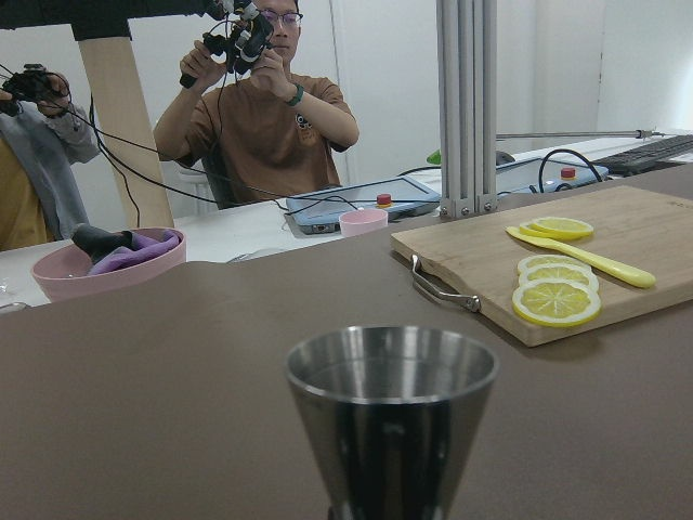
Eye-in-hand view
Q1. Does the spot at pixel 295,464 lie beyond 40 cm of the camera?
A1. No.

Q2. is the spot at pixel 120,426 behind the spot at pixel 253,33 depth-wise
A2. No.

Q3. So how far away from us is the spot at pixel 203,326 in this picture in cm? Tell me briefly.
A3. It's 43.1 cm away.

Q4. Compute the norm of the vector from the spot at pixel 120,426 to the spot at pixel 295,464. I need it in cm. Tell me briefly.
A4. About 12.4 cm apart.

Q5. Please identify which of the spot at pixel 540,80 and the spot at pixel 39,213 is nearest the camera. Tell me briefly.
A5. The spot at pixel 39,213 is nearer.

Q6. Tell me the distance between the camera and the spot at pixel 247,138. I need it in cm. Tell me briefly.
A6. Maybe 153.2 cm.

